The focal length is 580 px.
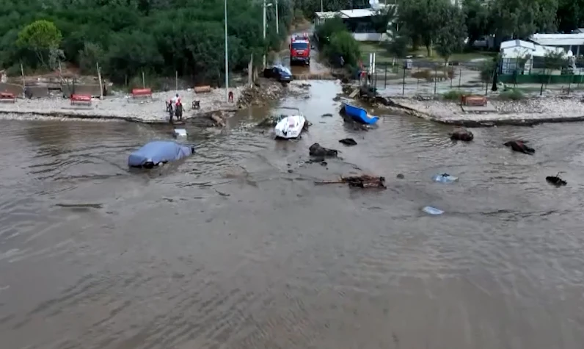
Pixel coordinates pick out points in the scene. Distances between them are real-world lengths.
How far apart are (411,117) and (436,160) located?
732 centimetres

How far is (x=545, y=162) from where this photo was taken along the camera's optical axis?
947 inches

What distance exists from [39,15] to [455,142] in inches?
1349

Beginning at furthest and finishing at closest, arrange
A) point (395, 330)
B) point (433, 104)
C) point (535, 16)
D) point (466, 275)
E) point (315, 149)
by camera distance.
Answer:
point (535, 16) > point (433, 104) > point (315, 149) > point (466, 275) > point (395, 330)

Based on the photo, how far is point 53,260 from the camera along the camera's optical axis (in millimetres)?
15289

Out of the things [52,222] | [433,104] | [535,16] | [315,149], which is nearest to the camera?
[52,222]

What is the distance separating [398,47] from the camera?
49500 mm

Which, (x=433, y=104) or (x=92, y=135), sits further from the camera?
(x=433, y=104)

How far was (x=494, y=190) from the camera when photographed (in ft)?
68.2

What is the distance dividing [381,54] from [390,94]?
18743 millimetres

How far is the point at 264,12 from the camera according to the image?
1747 inches

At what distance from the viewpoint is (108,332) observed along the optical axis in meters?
12.2

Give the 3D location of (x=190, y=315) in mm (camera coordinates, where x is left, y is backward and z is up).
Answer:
(2284, -12930, -3167)

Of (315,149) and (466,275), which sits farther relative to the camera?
(315,149)

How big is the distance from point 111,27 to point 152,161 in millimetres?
25246

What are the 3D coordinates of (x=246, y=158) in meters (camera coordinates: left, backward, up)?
(1.87, -23.80, 0.67)

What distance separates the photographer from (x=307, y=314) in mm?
13062

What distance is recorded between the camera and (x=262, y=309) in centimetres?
1322

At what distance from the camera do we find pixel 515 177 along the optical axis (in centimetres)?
2212

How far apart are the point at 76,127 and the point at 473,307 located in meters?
21.1

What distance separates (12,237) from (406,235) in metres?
11.5

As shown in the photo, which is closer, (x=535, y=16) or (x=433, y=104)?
(x=433, y=104)

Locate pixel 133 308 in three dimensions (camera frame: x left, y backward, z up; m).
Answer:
(3.60, -13.11, -3.06)
